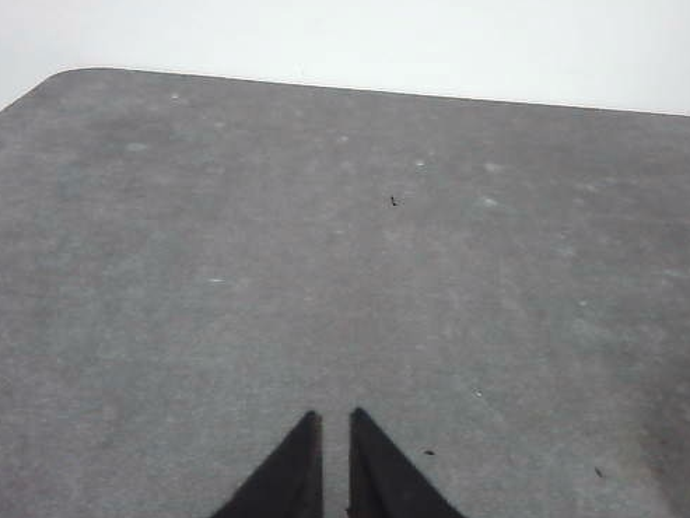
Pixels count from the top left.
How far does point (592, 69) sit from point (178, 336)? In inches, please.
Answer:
22.9 inches
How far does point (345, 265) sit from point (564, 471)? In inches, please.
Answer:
7.1 inches
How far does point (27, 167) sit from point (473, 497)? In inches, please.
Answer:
15.8 inches
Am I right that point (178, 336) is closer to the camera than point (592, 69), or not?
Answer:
yep
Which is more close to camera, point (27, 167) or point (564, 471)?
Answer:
point (564, 471)
